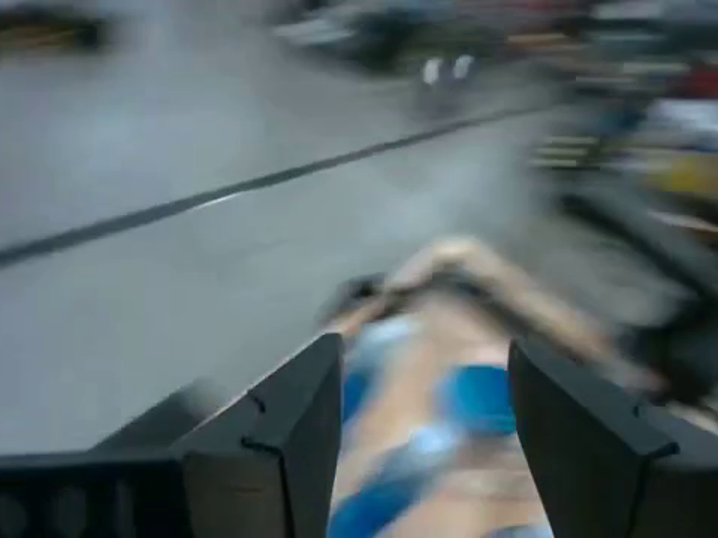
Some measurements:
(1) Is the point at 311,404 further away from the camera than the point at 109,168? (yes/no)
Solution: No
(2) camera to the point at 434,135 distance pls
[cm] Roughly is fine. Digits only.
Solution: 361
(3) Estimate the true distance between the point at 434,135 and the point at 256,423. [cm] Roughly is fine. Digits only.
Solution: 374
